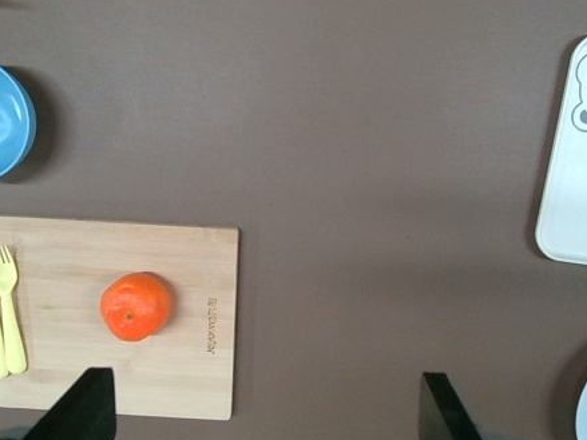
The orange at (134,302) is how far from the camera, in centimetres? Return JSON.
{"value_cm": 55.8}
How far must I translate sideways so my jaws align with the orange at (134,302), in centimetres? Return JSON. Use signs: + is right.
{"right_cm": -17.0}
